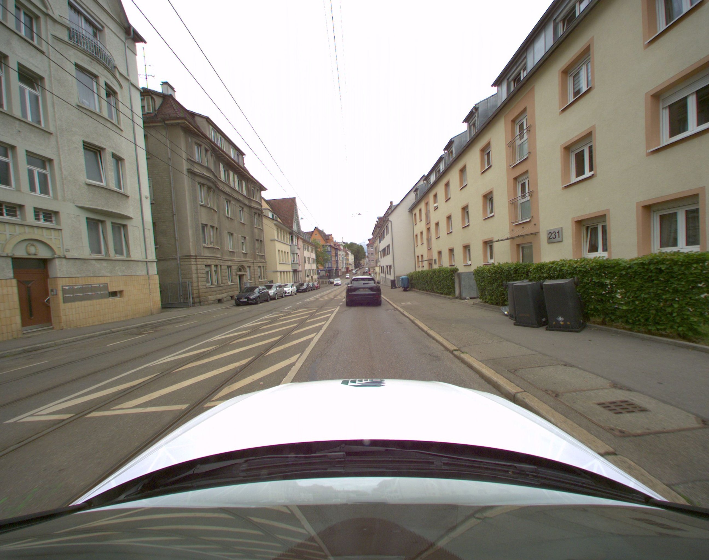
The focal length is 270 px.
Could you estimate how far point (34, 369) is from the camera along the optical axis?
18.8 ft

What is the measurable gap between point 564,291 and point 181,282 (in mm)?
22169

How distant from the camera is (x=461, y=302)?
39.7 ft

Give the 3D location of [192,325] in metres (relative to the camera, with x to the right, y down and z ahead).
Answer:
(-6.95, 1.93, 11.06)

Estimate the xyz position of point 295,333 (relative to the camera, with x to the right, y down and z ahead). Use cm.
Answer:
(-184, 158, 766)

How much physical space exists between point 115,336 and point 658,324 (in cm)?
1500

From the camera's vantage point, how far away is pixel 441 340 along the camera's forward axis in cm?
586

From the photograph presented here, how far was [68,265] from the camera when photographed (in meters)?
10.8

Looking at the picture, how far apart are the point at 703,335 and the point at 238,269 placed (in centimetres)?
2874

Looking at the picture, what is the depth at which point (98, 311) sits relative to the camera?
39.2ft

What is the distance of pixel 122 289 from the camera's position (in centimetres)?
1320

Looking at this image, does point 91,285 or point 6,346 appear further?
point 91,285

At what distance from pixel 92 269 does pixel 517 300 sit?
16619mm

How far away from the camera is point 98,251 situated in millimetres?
12650

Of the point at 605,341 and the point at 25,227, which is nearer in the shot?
the point at 605,341

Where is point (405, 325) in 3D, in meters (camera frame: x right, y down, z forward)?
(1.44, 1.45, 8.25)

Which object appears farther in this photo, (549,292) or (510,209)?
(510,209)

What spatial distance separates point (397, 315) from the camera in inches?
420

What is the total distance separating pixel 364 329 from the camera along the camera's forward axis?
762cm

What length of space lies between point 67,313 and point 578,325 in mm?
16990

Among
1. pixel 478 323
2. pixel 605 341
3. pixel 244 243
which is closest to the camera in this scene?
pixel 605 341

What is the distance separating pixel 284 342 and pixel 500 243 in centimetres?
1217

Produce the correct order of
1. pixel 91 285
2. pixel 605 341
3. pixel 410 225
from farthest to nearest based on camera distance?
pixel 410 225 > pixel 91 285 > pixel 605 341
